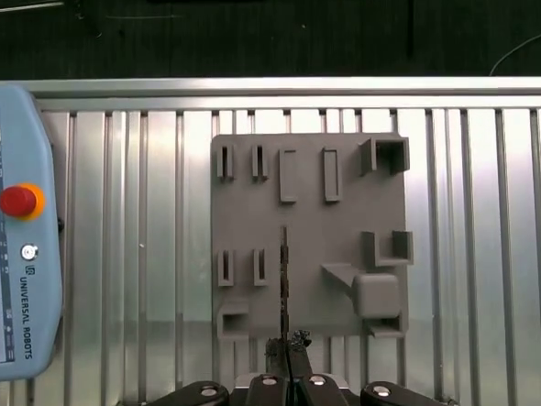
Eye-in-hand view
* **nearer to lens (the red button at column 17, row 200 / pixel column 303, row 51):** The red button at column 17, row 200.
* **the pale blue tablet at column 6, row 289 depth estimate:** 0.349 metres.
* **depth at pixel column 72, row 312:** 0.383 metres.
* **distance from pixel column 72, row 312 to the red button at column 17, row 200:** 0.134 metres.
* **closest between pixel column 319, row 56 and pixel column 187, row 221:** Pixel column 187, row 221.
